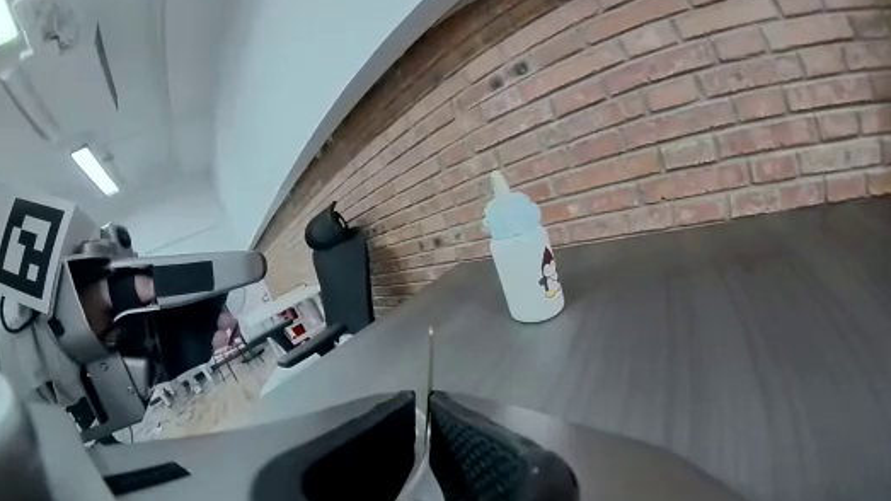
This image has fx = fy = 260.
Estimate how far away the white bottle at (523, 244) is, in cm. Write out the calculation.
Physical size ≈ 7.8 cm
Opposite edges: (493, 254), (547, 237)
Apparent size = sqrt((547 - 493)^2 + (254 - 237)^2) = 57 px
Depth = focal length * physical size / apparent size = 260 * 7.8 / 57 = 35.6 cm
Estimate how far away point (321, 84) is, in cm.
77.1
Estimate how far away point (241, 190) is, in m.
2.119
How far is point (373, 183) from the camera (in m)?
1.010
